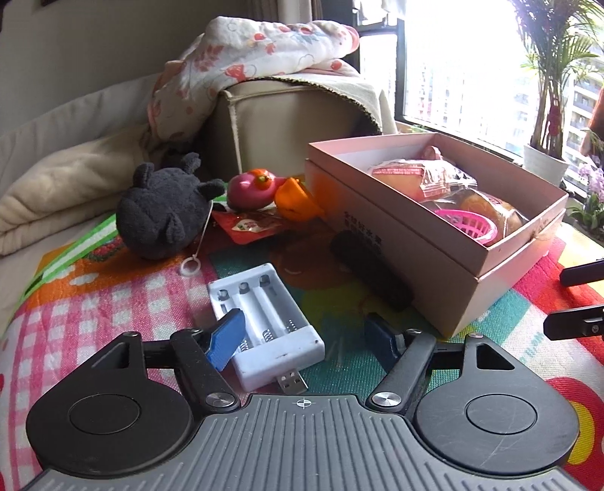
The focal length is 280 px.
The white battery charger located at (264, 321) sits 15 centimeters from the camera.
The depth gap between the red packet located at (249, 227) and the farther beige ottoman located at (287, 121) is 12 centimeters.
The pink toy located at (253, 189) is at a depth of 24 centimeters.
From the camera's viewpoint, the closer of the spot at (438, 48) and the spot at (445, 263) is the spot at (445, 263).
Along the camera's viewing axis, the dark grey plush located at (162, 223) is 19 centimeters out.
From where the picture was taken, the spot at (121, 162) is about 40 centimeters away.
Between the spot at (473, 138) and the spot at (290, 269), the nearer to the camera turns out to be the spot at (290, 269).
